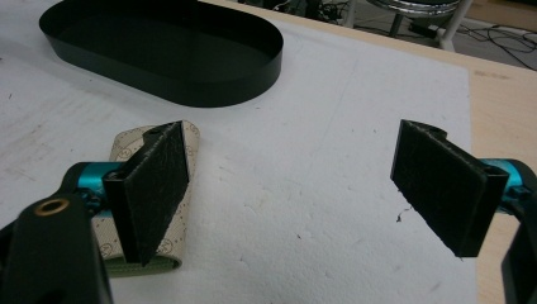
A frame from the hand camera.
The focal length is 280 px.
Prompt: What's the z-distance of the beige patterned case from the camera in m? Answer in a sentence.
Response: The estimated depth of the beige patterned case from the camera is 0.164 m.

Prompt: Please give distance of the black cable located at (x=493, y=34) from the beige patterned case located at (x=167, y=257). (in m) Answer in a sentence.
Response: A string stretched from the black cable located at (x=493, y=34) to the beige patterned case located at (x=167, y=257) would measure 2.414 m.

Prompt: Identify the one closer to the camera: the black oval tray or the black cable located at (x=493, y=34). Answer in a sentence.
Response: The nearer to the camera, of the black oval tray and the black cable located at (x=493, y=34), is the black oval tray.

